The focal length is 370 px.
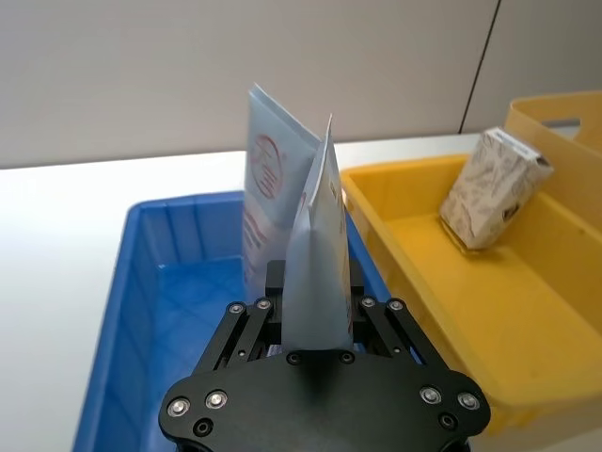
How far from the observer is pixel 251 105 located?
219 millimetres

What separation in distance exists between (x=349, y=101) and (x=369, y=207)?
27.4 cm

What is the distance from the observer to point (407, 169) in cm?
36.7

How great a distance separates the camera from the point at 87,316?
30.5cm

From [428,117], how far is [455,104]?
0.148 ft

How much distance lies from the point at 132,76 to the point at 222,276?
29.3 cm

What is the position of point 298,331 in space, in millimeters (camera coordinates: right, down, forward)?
(-1, 38, 128)

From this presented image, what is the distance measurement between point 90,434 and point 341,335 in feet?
0.419

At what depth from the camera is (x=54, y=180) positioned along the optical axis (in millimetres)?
448

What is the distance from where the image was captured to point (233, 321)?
142mm

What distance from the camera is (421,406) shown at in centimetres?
9.7

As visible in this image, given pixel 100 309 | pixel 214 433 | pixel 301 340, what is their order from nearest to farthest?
1. pixel 214 433
2. pixel 301 340
3. pixel 100 309

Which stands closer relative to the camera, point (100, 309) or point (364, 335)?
point (364, 335)

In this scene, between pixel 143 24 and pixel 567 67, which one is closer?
pixel 143 24

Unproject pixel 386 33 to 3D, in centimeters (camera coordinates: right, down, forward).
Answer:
(10.8, -24.3, 47.8)

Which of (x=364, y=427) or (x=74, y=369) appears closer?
(x=364, y=427)

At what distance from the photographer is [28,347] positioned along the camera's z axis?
0.282m

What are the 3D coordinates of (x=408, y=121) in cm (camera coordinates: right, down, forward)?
(16.3, -15.3, 57.0)

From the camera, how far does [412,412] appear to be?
96 mm

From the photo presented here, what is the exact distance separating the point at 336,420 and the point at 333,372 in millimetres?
17

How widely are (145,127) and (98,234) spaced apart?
182 millimetres

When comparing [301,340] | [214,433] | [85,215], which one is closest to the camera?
[214,433]

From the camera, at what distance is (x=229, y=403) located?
10.0 centimetres
